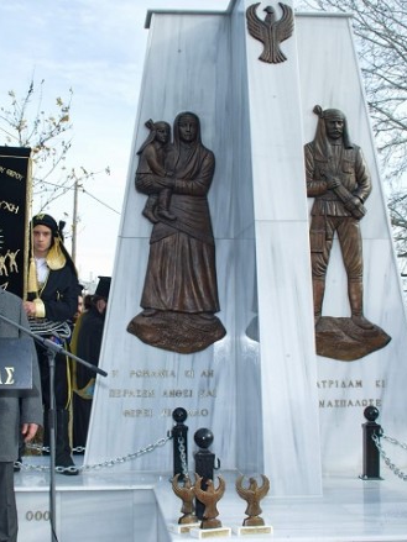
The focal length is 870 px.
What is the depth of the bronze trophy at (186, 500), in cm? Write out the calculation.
Opposite edges: (177, 475), (183, 533)
True size ≈ 35.6 cm
Size in pixels = sqrt((183 - 177)^2 + (533 - 475)^2) = 58 px
Depth = focal length * true size / size in pixels = 870 * 35.6 / 58 = 534.0 cm
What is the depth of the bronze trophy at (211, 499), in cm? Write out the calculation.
Opposite edges: (208, 480), (205, 530)
True size ≈ 29.9 cm
Size in pixels = sqrt((208 - 205)^2 + (530 - 480)^2) = 50 px
Depth = focal length * true size / size in pixels = 870 * 29.9 / 50 = 520.3 cm
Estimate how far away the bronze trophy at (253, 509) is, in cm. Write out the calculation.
Opposite edges: (252, 476), (253, 534)
True size ≈ 34.8 cm
Size in pixels = sqrt((253 - 252)^2 + (534 - 476)^2) = 58 px
Depth = focal length * true size / size in pixels = 870 * 34.8 / 58 = 522.0 cm
